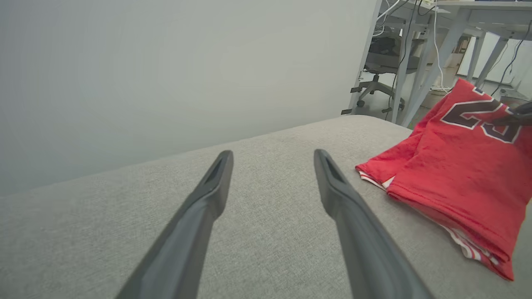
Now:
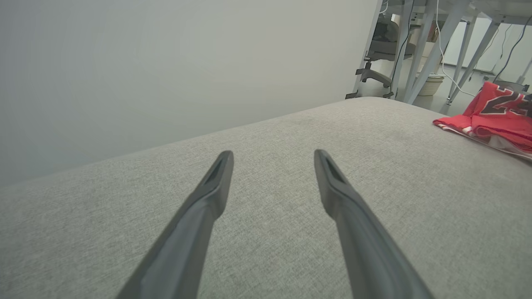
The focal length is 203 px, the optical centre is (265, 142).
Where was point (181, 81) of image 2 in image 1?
[187, 104]
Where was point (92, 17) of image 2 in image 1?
[118, 60]
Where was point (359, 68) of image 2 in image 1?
[353, 87]
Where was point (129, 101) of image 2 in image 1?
[144, 121]
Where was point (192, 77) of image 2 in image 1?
[196, 101]
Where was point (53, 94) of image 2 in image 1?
[88, 117]
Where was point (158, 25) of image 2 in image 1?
[169, 62]
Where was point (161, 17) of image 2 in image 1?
[171, 56]
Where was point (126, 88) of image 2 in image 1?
[142, 111]
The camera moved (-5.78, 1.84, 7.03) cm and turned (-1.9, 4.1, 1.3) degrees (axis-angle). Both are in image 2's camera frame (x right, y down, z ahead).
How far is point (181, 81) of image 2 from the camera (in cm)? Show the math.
Match in image 1: (187, 104)
Lens distortion: small
With the camera's turn undone = (187, 104) rotated by (1.9, -4.1, -1.3) degrees = (168, 98)
Parallax in y = 98 - 81 = 17 px
Pixels from centre = 98 - 142 = -44 px
Depth = (focal length * move down - pixels from centre * move ahead) / parallax = (203 * 1.84 - (-44) * 7.03) / 17 = (373.52 - (-309.32)) / 17 = 682.84 / 17 = 40.2 cm
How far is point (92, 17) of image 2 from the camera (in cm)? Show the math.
Match in image 1: (118, 60)
Lens distortion: too large to triangulate
Depth ~ 27.7 cm
